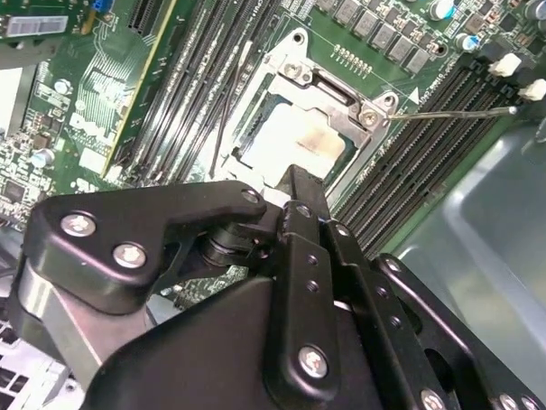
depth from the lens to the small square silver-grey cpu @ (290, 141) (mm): 192
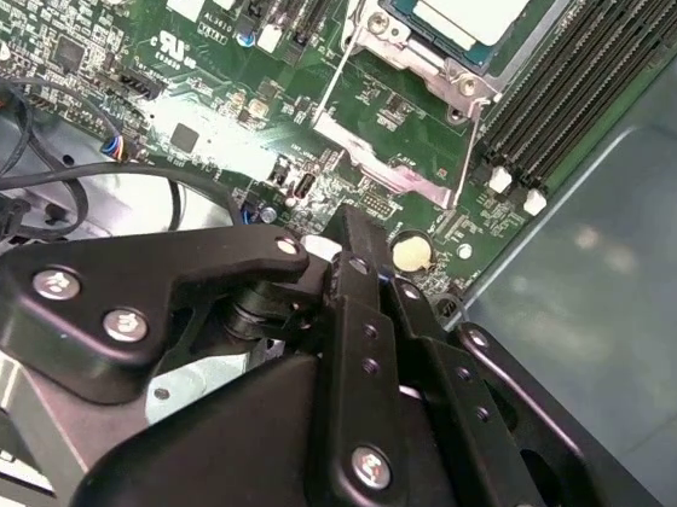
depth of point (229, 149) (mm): 225
